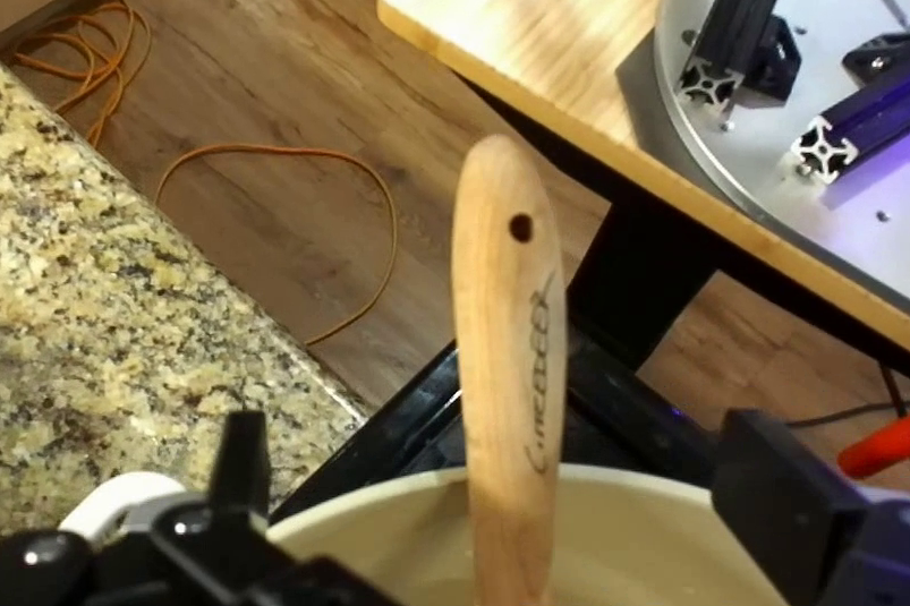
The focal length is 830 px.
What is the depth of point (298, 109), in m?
1.546
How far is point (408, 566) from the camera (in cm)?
20.0
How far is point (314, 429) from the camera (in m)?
0.374
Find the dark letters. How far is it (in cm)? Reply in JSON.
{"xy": [542, 373], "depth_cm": 16.8}
